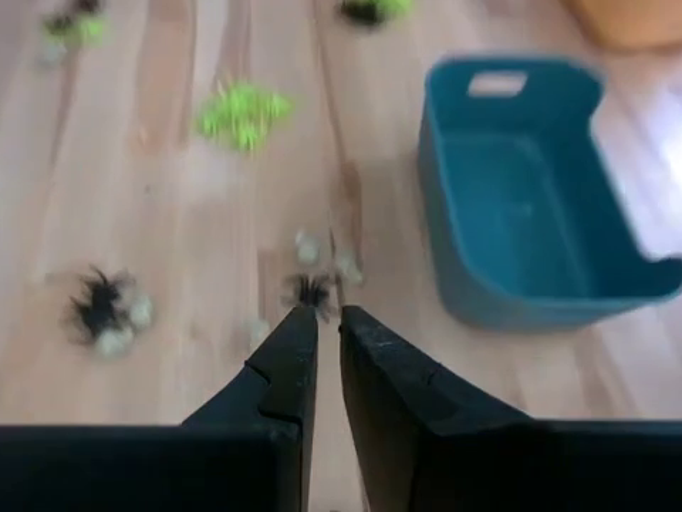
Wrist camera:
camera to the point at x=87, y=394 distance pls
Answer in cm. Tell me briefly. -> Somewhere near 21.7 cm.
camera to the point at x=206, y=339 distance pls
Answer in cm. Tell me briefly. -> Somewhere near 23.7 cm.
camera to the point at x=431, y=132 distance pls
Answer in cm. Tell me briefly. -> Somewhere near 24.5 cm.
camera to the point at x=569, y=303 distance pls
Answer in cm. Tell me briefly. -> Somewhere near 19.9 cm.
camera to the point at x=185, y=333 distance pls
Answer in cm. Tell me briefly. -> Somewhere near 23.7 cm.
